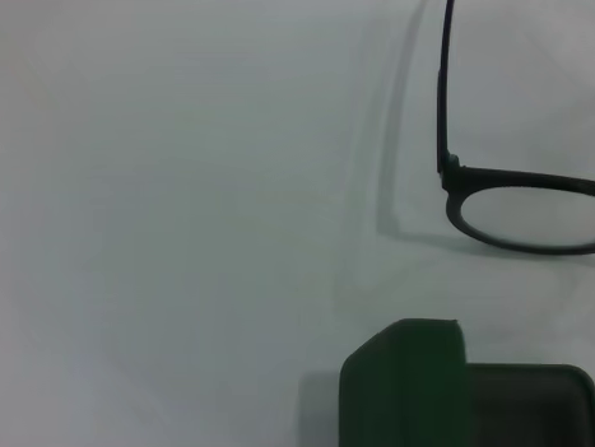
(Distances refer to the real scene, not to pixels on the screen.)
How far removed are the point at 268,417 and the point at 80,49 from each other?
178 millimetres

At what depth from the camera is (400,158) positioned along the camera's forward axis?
0.31 metres

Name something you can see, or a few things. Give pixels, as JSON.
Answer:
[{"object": "glasses", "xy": [543, 180]}]

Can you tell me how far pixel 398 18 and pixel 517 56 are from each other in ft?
0.17

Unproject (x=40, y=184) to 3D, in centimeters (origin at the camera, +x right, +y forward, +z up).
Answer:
(-10.5, 31.3, 1.6)

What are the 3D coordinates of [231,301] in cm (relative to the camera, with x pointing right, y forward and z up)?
(-2.5, 28.8, -2.9)

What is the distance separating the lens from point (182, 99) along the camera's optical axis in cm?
32.2

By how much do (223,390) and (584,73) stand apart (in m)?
0.18

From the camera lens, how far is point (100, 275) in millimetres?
296

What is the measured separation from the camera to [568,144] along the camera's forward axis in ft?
1.00

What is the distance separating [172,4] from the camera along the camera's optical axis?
0.34 m

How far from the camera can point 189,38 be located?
0.33 metres

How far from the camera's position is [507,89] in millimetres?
315

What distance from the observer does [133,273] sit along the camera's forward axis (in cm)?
29.5

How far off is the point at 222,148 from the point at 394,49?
0.08 metres
